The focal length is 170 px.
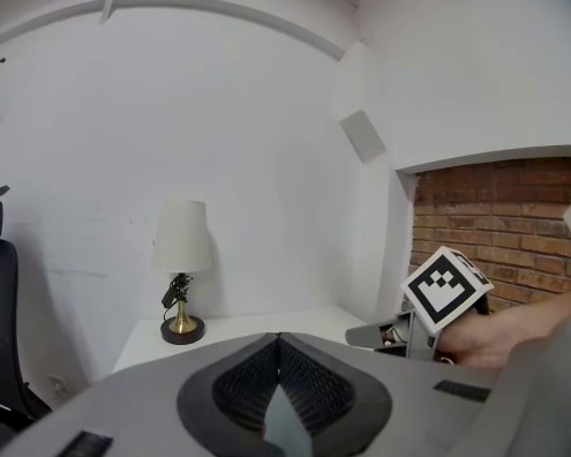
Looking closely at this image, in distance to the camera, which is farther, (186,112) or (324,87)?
(324,87)

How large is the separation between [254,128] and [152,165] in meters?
0.387

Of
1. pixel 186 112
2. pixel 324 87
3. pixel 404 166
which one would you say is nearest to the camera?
pixel 186 112

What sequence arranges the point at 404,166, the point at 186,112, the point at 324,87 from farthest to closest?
the point at 324,87
the point at 404,166
the point at 186,112

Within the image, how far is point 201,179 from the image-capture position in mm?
541

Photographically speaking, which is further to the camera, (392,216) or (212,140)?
(392,216)

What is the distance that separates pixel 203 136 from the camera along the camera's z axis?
0.541 meters

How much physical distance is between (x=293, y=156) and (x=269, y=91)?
311 mm

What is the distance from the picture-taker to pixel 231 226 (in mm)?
584

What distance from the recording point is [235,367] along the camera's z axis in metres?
0.057

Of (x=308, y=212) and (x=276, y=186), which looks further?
(x=308, y=212)

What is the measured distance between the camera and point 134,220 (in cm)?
44.6

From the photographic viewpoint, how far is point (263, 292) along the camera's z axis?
631 mm

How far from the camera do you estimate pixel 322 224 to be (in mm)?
752

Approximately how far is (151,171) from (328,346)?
651 mm

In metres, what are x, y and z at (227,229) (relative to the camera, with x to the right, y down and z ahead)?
(-0.198, 0.000, 0.579)

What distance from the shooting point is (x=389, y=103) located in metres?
0.761

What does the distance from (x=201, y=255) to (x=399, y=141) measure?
3.192 ft

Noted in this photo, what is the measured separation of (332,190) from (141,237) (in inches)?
30.36

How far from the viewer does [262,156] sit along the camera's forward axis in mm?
635

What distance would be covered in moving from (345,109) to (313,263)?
769 millimetres

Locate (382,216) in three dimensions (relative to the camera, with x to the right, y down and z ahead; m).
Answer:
(0.446, -0.061, 0.750)

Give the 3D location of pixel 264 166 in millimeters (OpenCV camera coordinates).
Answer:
(-77, -234, 638)
